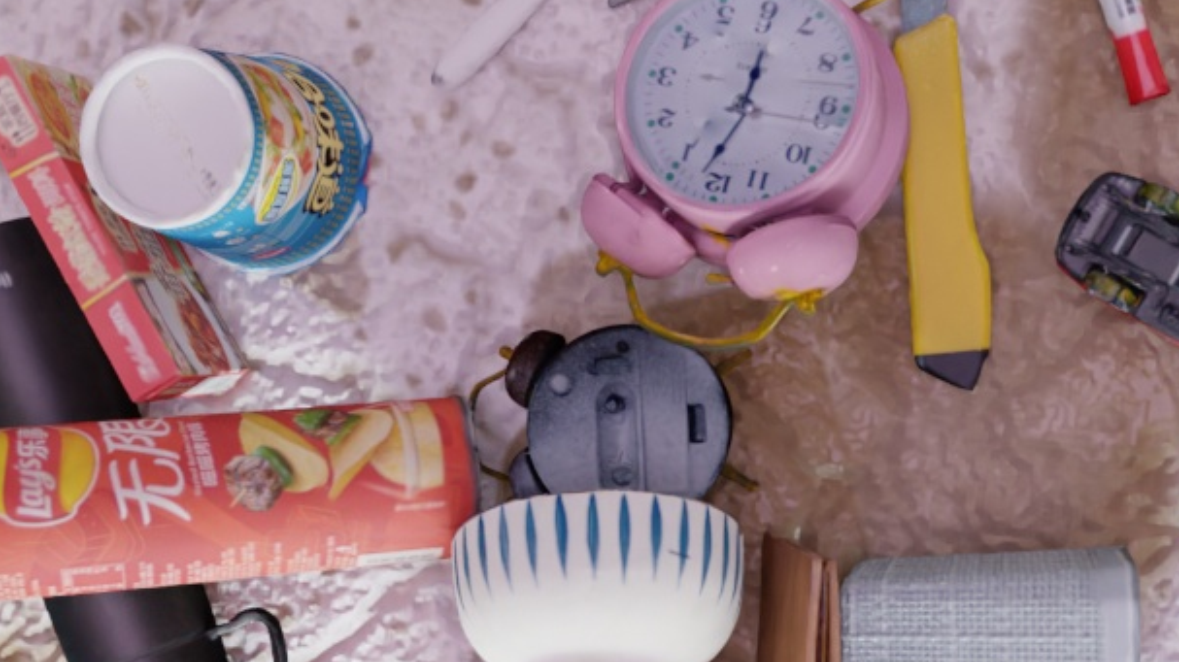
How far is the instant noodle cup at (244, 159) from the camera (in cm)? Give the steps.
Edges: (79, 154), (372, 154)
Real span ≈ 12.0 cm
Span in the image = 372 − 79 = 293 px
Focal length ≈ 1780 px
Distance from the camera = focal length × real span / span in the image = 1780 × 12.0 / 293 = 72.9 cm
